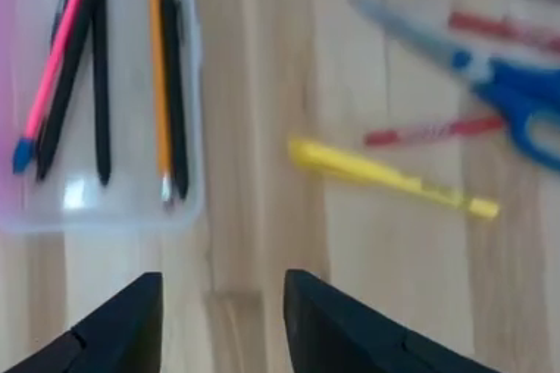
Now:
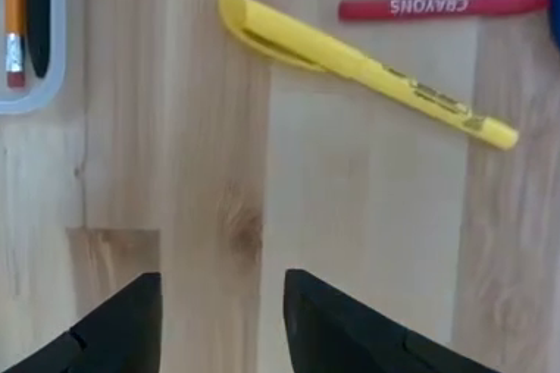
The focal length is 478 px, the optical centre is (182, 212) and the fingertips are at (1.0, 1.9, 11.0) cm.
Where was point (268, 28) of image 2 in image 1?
[320, 156]
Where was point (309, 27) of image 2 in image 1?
[346, 152]
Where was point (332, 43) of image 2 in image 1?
[362, 161]
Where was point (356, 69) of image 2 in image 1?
[380, 175]
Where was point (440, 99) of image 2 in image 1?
[439, 190]
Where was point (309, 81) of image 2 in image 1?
[350, 185]
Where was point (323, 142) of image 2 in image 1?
[364, 224]
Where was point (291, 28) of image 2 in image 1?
[335, 155]
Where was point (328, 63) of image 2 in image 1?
[361, 174]
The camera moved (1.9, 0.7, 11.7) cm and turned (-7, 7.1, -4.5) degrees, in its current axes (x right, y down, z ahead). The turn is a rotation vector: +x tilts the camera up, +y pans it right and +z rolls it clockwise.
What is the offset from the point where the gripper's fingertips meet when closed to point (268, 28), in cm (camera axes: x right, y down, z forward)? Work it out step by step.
Match in image 1: (320, 156)
Lens distortion: small
With the camera's turn undone = (320, 156) rotated by (7, -7.1, 4.5) degrees = (266, 107)
Disparity in y = 107 - 28 = 79 px
Pixels from centre = 107 - 212 = -105 px
Depth = (focal length * move down - pixels from centre * move ahead) / disparity = (478 * 0.7 - (-105) * 11.7) / 79 = (334.6 - (-1228.5)) / 79 = 1563.1 / 79 = 19.8 cm
Right of the camera = (x - centre x) * depth / focal length = (268 - 182) * 19.8 / 478 = 3.6 cm
Down from the camera = (y - centre y) * depth / focal length = (28 - 212) * 19.8 / 478 = -7.6 cm
From the fingertips = (right, down, depth) - fingertips = (3.6, -7.6, 19.8) - (1.0, 1.9, 11.0) = (2.6, -9.5, 8.8) cm
Between the fingers? no
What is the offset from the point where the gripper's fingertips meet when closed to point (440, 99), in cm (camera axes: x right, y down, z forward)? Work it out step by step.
Match in image 1: (439, 190)
Lens distortion: small
With the camera's turn undone = (439, 190) rotated by (7, -7.1, 4.5) degrees = (372, 151)
Disparity in x = 372 - 440 = -68 px
Pixels from centre = 372 - 182 = 190 px
Depth = (focal length * move right - pixels from centre * move ahead) / disparity = (478 * 1.9 - 190 * 11.7) / (-68) = (908.2 - 2223) / (-68) = -1314.8 / (-68) = 19.3 cm
Right of the camera = (x - centre x) * depth / focal length = (440 - 182) * 19.3 / 478 = 10.4 cm
Down from the camera = (y - centre y) * depth / focal length = (99 - 212) * 19.3 / 478 = -4.6 cm
From the fingertips = (right, down, depth) - fingertips = (10.4, -4.6, 19.3) - (1.0, 1.9, 11.0) = (9.4, -6.5, 8.3) cm
Between the fingers? no
